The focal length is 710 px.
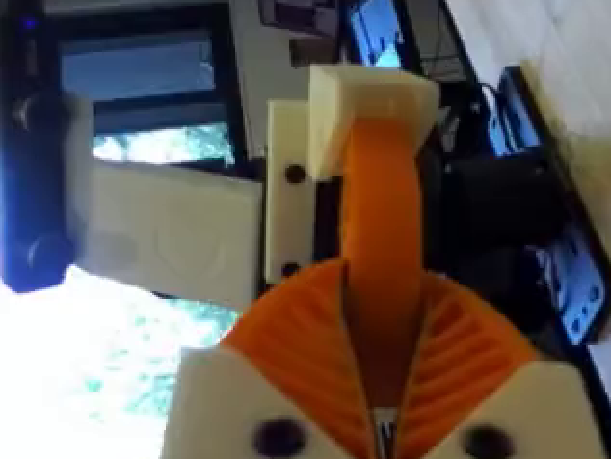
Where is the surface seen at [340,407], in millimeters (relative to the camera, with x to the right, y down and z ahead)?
(7, 36, 141)

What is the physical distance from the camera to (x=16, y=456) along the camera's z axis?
246.7 cm

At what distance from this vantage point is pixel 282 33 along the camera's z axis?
339.4 cm

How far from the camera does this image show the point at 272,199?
0.28 meters

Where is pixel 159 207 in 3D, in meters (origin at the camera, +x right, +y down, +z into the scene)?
(-0.064, -0.010, 0.319)

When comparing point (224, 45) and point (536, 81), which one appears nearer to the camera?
point (536, 81)

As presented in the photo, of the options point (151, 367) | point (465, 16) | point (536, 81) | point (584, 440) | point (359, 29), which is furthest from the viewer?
point (151, 367)

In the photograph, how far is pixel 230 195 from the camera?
1.002 feet

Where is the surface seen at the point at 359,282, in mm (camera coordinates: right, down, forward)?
(13, 13, 169)

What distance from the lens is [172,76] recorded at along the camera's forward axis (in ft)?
11.13

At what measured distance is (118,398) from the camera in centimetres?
259.0

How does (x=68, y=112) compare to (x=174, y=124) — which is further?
(x=174, y=124)

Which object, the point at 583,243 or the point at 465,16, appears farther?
the point at 465,16

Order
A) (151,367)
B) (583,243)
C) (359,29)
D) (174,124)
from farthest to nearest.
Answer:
(174,124) > (151,367) > (359,29) > (583,243)

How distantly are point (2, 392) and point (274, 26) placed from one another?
5.206 ft

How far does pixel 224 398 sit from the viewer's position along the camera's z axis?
0.14 metres

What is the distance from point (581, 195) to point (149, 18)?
11.005 feet

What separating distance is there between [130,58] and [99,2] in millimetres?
284

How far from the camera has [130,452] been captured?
2.51 metres

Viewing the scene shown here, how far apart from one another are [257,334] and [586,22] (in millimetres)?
318

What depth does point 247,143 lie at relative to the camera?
3126mm

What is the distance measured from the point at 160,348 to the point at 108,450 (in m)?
0.40

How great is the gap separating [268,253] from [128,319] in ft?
8.36
